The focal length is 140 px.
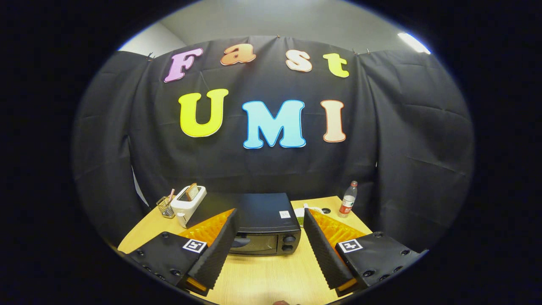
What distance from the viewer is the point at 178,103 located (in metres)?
0.631

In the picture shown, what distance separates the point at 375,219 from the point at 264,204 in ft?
3.267

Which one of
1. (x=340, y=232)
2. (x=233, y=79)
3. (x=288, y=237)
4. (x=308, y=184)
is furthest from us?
(x=308, y=184)

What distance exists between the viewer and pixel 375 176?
84.8 centimetres

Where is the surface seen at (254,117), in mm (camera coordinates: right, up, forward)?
(-114, 232, 727)

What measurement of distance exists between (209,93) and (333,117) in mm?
787

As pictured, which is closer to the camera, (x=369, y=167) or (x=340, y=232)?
(x=340, y=232)

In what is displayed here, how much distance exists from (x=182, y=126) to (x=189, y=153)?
196 mm

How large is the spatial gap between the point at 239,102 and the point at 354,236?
0.794 meters

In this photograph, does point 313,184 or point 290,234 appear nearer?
point 290,234

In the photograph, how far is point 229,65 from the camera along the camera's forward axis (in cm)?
64.4

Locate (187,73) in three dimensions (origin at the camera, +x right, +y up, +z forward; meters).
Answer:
(-0.582, 0.617, 0.600)

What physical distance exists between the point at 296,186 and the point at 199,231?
2.582 ft

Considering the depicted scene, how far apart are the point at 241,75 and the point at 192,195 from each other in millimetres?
775

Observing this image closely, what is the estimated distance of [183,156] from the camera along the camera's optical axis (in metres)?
0.691

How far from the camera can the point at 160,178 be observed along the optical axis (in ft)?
2.219

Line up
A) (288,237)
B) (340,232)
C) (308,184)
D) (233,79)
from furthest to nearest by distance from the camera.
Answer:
(308,184) → (233,79) → (288,237) → (340,232)

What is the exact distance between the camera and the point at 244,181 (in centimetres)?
77.3

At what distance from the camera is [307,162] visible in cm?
81.6

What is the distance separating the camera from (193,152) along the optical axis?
27.56 inches

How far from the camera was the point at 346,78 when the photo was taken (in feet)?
2.557

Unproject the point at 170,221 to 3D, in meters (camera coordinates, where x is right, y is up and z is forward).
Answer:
(-0.469, -0.348, 0.395)

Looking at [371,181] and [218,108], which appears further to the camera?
[371,181]
